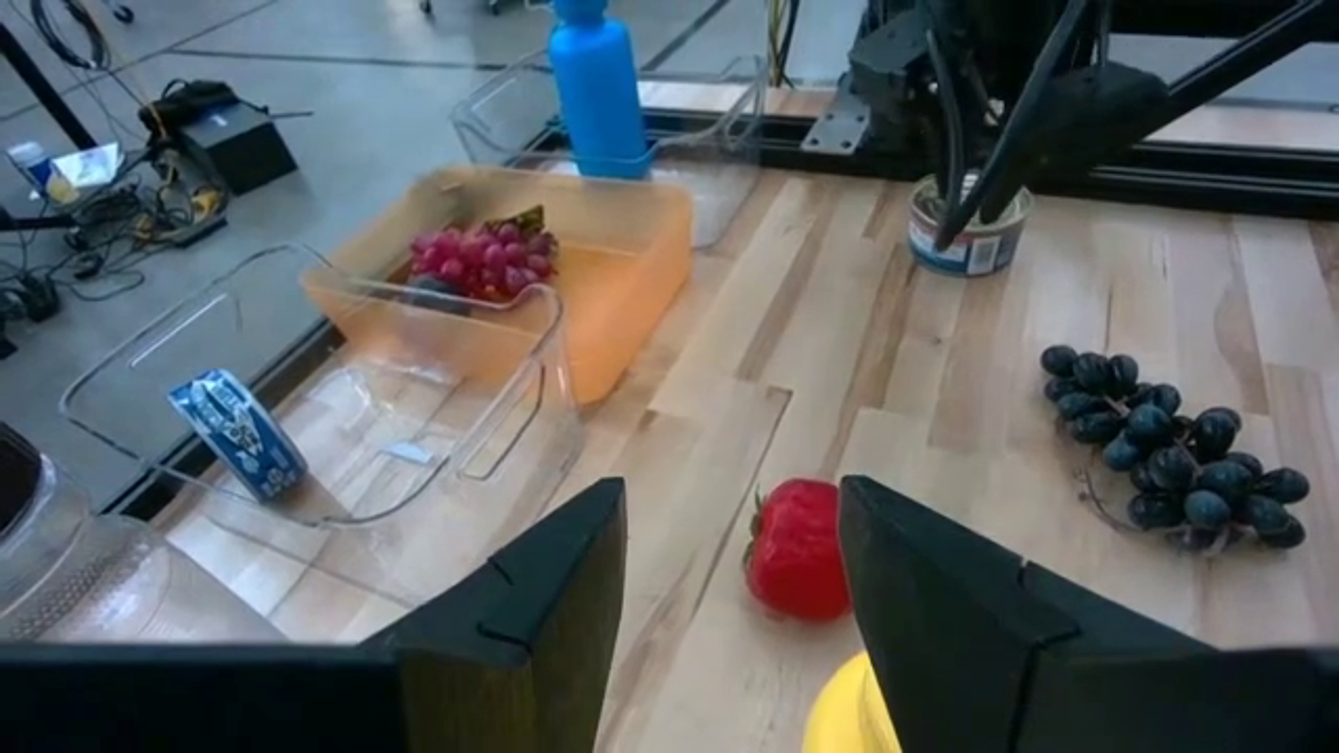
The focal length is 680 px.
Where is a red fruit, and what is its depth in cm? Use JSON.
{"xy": [791, 557], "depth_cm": 30.6}
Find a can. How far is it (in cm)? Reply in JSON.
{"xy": [978, 254], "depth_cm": 49.2}
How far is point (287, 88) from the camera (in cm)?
358.3
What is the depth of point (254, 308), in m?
0.474
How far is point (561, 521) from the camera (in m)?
0.086
